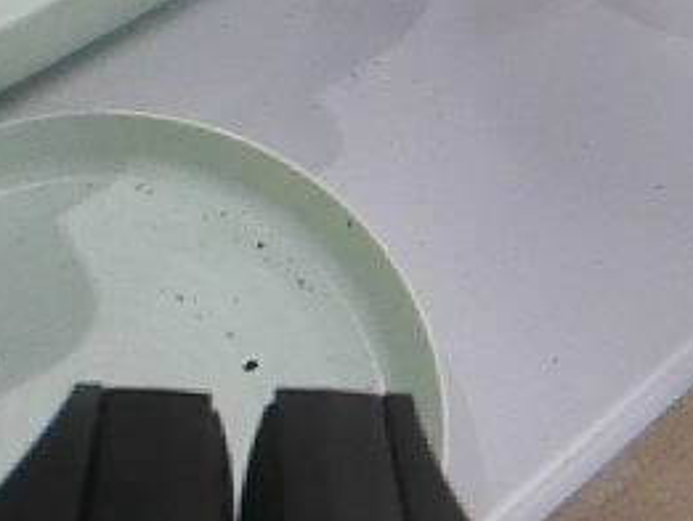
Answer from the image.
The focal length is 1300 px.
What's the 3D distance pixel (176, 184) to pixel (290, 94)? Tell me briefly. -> That's roughly 5.8cm.
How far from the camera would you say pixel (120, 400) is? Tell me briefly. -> About 11.1cm.
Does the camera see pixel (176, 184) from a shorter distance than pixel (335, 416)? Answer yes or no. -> no
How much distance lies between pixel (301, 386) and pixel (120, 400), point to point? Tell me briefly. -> About 27.1cm apart.
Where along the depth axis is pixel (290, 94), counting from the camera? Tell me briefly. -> Approximately 43.8cm.
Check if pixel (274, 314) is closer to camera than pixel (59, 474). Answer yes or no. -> no
